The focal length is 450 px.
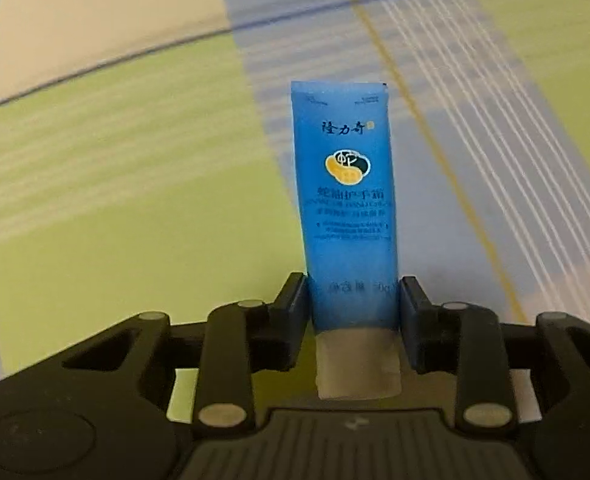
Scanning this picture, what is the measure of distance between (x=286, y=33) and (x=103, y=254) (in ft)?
0.456

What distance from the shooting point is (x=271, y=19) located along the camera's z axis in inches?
8.49

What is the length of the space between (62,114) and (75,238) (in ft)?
0.213

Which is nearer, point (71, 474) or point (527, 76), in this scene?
point (71, 474)

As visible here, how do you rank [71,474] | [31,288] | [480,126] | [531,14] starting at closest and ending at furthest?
[71,474]
[31,288]
[480,126]
[531,14]

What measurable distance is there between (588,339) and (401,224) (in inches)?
4.42

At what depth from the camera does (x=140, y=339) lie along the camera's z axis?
90 mm

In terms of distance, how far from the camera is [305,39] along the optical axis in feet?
0.698

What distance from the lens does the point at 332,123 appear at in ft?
0.451

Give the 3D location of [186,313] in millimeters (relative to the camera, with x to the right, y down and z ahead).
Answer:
(-43, 29, 175)

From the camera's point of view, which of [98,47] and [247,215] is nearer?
[247,215]

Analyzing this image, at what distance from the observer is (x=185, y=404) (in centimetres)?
16.2

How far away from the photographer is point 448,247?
183 mm

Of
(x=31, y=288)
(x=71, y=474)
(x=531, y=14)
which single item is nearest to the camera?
(x=71, y=474)

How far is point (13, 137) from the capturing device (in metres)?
0.194

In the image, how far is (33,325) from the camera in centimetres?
17.1

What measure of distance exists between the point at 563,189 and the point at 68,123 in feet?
0.799

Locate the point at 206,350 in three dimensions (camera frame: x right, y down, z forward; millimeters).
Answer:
(-18, 22, 86)

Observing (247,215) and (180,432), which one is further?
(247,215)

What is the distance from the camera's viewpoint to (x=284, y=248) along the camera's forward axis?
0.183 m

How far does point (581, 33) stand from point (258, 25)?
201 millimetres

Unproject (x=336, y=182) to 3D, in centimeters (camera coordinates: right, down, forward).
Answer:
(1.3, -1.8, 14.2)

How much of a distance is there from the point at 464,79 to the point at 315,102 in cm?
11.5
